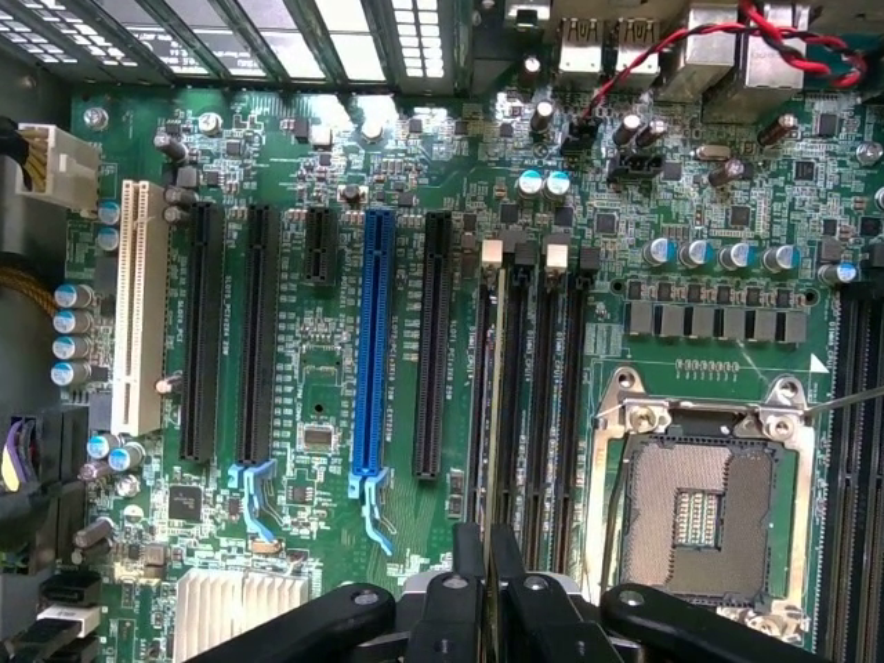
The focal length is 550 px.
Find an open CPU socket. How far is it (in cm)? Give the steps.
Pixel: (698, 504)
Edges: (589, 494), (809, 508)
Span in pixels = √((809 − 589)² + (508 − 494)²) = 220 px
Physical span ≈ 7.7 cm
Distance from the camera = focal length × physical span ÷ span in pixels = 550 × 7.7 ÷ 220 = 19.2 cm
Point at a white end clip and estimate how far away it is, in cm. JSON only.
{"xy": [493, 252], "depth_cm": 17.2}
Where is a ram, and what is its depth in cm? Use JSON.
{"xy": [493, 416], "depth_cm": 18.9}
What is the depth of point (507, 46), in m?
0.183
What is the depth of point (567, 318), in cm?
18.9
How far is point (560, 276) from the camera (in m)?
0.177
